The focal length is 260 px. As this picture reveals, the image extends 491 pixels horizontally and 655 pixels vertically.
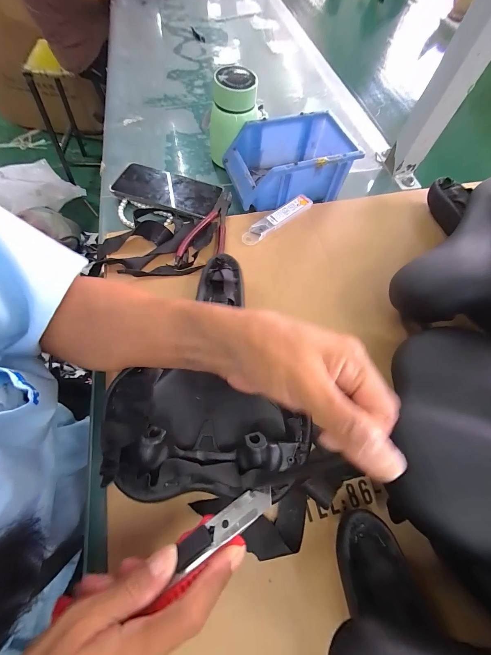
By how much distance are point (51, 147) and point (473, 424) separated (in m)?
2.484

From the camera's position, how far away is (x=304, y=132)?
420mm

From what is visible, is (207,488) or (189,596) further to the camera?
(207,488)

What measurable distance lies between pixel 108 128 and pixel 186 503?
2.074 ft

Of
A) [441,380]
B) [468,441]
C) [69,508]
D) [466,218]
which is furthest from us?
[69,508]

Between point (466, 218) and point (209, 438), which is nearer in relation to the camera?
point (209, 438)

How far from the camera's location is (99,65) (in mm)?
952

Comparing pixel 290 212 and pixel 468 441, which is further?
pixel 290 212

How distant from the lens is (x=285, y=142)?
425 millimetres

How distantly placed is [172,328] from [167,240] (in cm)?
21.5

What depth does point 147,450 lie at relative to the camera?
0.653ft

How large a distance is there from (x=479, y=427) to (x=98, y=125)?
2.036m

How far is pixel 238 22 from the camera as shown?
2.654 feet

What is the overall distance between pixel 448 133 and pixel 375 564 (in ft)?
3.520

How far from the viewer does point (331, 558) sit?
0.226 metres

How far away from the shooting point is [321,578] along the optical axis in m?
0.220

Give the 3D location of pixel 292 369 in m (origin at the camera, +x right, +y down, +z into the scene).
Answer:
(0.024, 0.021, 0.133)

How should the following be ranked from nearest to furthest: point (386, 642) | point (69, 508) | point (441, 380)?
point (386, 642) → point (441, 380) → point (69, 508)

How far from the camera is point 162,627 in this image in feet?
0.490

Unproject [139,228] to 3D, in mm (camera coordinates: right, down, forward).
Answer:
(-146, -136, 348)

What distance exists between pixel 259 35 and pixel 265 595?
122.9cm

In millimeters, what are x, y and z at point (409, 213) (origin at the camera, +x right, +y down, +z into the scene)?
(258, -181, 409)

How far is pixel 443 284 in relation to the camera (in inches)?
9.94
